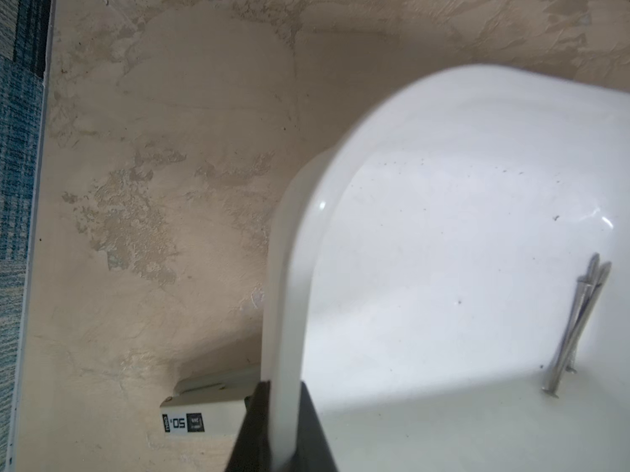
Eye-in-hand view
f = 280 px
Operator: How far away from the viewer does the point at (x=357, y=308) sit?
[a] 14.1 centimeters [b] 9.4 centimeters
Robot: a
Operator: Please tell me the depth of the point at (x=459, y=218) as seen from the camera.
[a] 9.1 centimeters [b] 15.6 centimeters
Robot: b
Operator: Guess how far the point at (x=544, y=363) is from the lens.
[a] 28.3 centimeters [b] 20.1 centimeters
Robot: b
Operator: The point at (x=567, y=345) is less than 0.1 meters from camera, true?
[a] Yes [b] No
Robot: b
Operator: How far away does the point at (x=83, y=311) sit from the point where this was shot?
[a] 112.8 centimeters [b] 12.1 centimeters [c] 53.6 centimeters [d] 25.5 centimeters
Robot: d
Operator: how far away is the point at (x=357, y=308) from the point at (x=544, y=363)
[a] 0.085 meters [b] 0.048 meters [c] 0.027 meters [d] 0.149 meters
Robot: d
